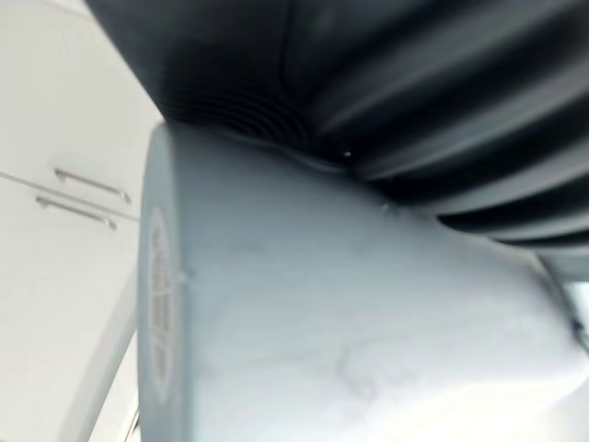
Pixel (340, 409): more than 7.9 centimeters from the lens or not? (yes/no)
no
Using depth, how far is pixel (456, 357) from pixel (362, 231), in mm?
Roughly 33 millimeters in a straight line.
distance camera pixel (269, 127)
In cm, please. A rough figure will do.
Pixel (269, 127) sits about 6 centimeters away.
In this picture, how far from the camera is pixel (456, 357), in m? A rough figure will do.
0.06 meters, roughly.
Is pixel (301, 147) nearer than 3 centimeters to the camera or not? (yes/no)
no
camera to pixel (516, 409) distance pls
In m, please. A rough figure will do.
The depth is 0.06 meters.
